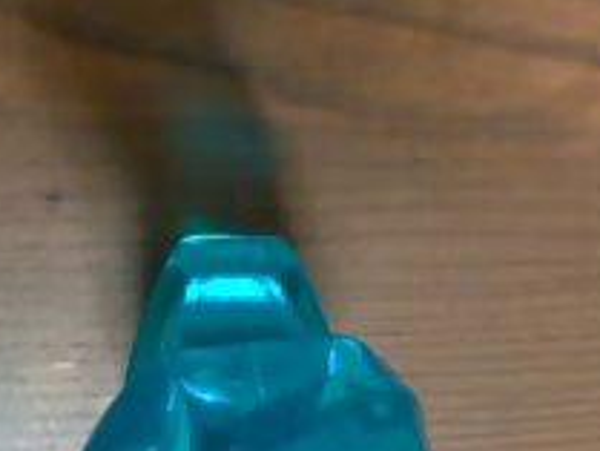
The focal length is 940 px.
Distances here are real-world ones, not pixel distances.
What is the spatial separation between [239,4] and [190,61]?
0.016 metres

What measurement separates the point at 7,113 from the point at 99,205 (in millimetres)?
26

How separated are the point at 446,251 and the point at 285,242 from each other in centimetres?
3.8

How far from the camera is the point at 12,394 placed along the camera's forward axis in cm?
19.3

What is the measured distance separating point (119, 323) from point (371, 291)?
5.7 centimetres

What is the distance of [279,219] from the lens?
20.4 cm

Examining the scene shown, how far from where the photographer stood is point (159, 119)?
0.196 m

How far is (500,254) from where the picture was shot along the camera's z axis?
0.219 meters

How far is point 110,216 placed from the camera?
0.195m

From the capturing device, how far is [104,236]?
19.5 cm

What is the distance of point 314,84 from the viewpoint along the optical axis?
204mm

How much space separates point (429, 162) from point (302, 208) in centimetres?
3.1

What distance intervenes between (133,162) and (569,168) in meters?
0.100

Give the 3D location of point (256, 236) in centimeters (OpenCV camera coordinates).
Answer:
(-1.0, 0.3, 20.2)

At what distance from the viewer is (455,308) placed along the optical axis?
0.217 meters

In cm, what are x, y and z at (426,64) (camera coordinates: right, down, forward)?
(2.7, -3.5, 21.0)

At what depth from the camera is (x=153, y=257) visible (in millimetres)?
199

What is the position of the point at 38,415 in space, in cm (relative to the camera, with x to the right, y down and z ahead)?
(-5.6, 4.1, 19.5)
